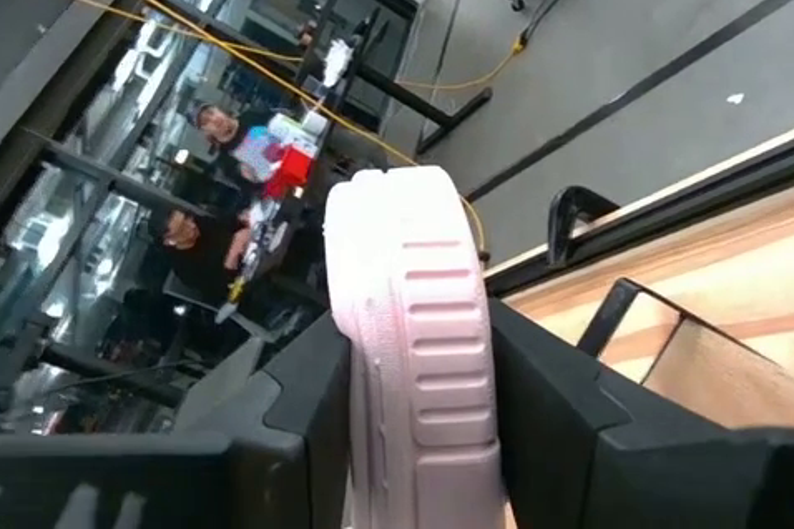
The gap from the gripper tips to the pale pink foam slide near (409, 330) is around 2.5 cm.
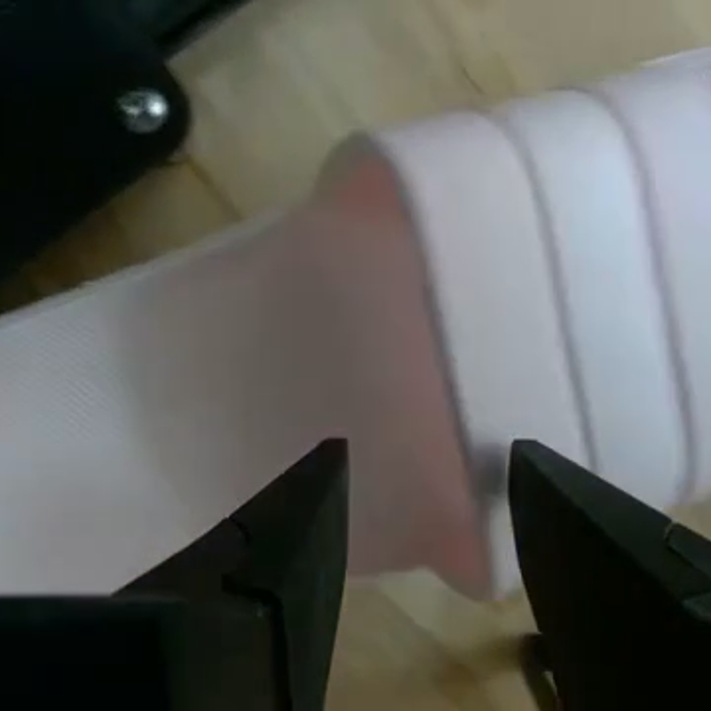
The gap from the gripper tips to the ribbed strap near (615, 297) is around 4.4 cm.
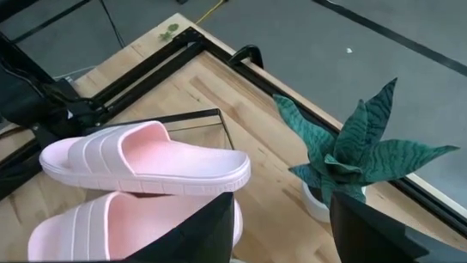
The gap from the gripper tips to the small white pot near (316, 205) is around 32.6 cm.
